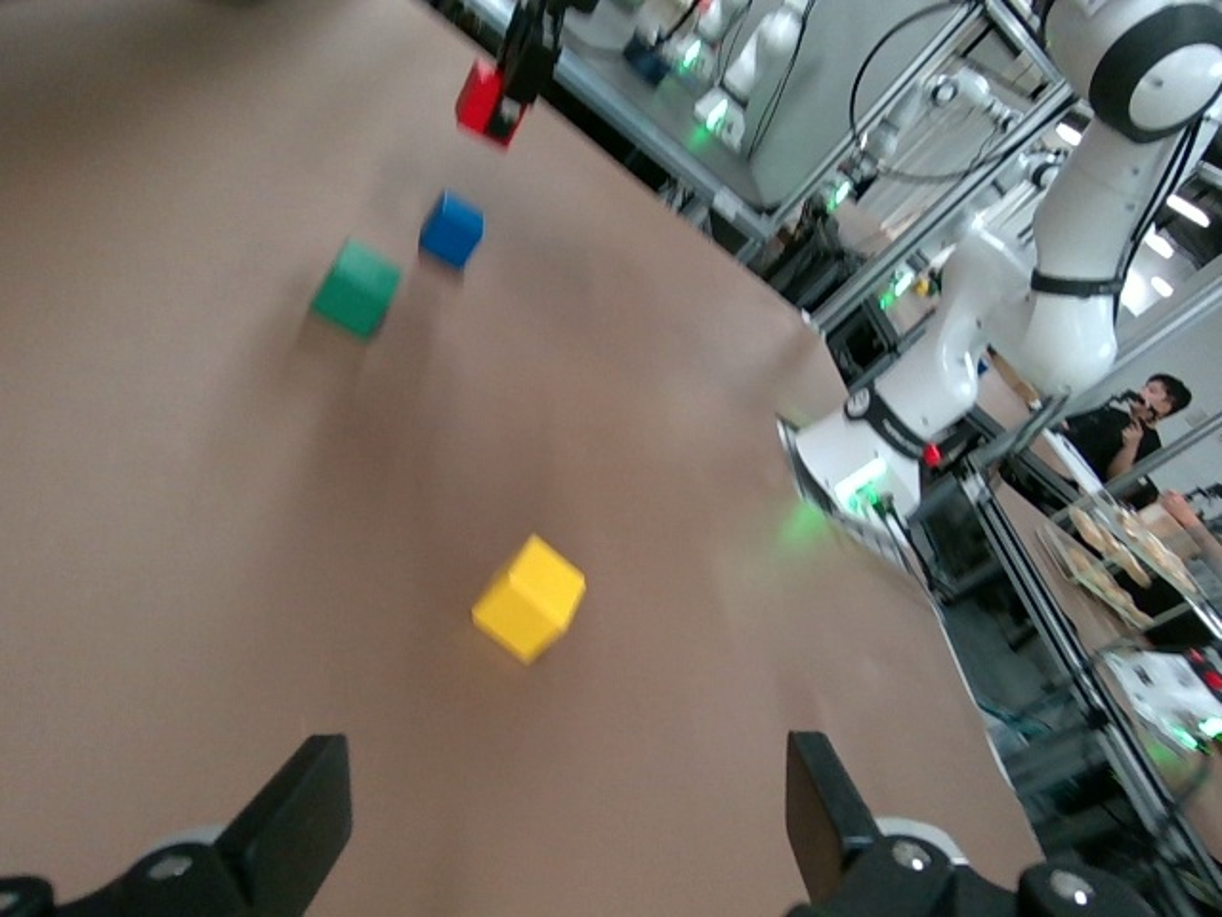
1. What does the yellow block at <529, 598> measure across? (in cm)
Looks like 7.3cm.
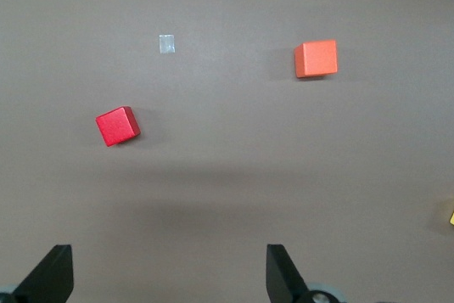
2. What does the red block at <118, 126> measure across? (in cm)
Looks like 6.0cm.
